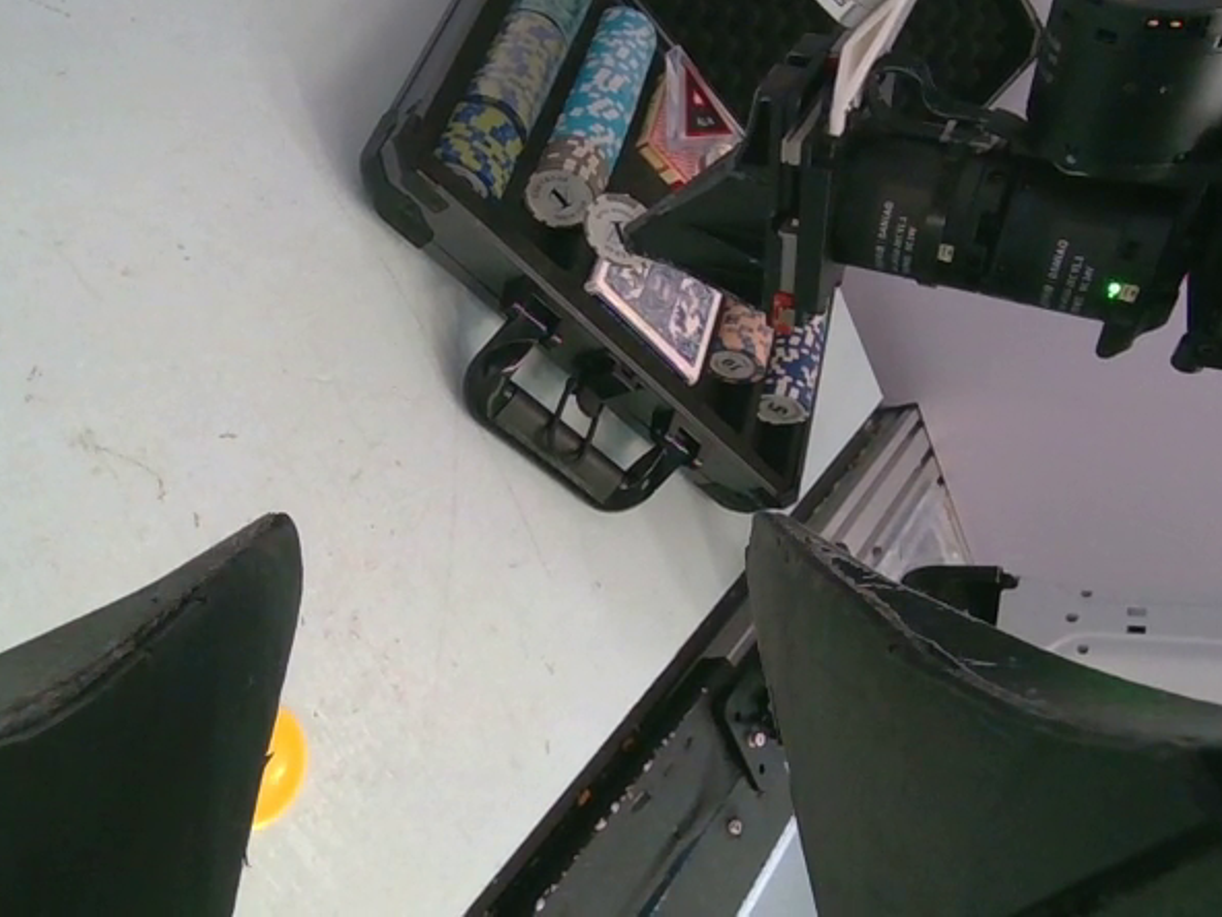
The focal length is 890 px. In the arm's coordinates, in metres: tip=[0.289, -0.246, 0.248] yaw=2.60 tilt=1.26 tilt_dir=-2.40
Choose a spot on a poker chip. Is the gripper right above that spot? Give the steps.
Poker chip: at (614, 209)
Spot straight below the gripper: (89, 604)
Offset right in the image ≈ 0.207 m
Offset up in the image ≈ 0.204 m
Image right, in the arm's axes = (cos(yaw), sin(yaw)) = (cos(2.60), sin(2.60)) = (-0.857, 0.516)
Image up, in the arm's axes = (-sin(yaw), cos(yaw)) = (-0.516, -0.857)
Move = offset right × image right + offset up × image up = 0.207 × (-0.857, 0.516) + 0.204 × (-0.516, -0.857) = (-0.283, -0.068) m
Target = tip + move = (0.289, -0.246) + (-0.283, -0.068) = (0.006, -0.314) m
Length of the move = √((-0.283)² + (-0.068)²) = 0.291 m
Lined up (within 0.02 m)? 0.291 ≥ 0.02, so no
